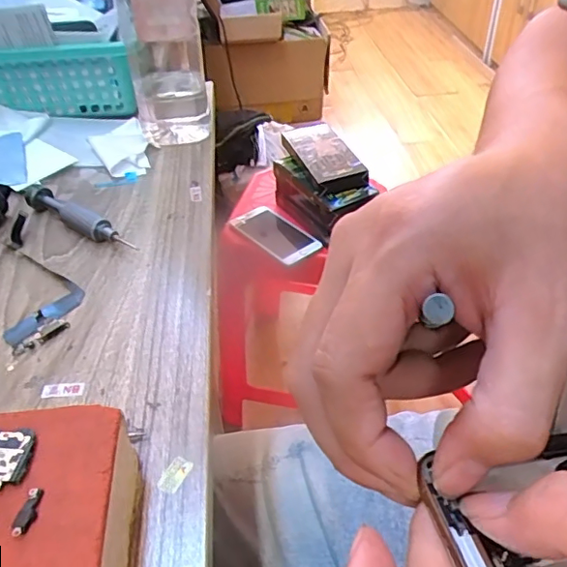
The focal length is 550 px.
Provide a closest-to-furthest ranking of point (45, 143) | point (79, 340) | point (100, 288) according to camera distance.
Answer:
point (79, 340)
point (100, 288)
point (45, 143)

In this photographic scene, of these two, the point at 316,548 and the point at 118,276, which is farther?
the point at 316,548

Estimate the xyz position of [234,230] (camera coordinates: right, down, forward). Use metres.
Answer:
(-0.081, -0.087, 0.902)

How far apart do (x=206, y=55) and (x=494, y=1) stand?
4.144ft

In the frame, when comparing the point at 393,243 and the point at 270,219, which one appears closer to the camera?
the point at 393,243

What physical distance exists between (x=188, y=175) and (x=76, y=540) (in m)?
0.307

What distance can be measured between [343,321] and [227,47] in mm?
1842

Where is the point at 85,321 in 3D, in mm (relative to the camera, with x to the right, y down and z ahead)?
(-112, 22, 308)

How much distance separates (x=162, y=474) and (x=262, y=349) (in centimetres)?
105.4

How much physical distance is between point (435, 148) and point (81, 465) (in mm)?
2022

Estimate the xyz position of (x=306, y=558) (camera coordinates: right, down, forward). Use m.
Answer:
(0.016, 0.194, 0.385)

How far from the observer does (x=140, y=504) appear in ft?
0.739

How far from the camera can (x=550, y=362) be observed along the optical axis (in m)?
0.160

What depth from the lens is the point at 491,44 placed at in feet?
7.730

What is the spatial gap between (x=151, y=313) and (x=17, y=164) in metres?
0.214

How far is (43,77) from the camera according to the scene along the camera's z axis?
1.613 feet

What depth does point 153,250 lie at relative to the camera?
35.9 centimetres

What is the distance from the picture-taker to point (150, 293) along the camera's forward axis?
0.326 metres

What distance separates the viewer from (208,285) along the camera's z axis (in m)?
0.331

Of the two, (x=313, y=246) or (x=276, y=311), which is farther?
(x=276, y=311)

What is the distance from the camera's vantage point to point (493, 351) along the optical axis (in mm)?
170

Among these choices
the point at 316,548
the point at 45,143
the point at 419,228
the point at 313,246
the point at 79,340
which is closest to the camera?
the point at 419,228

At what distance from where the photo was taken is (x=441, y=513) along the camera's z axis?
0.172 metres
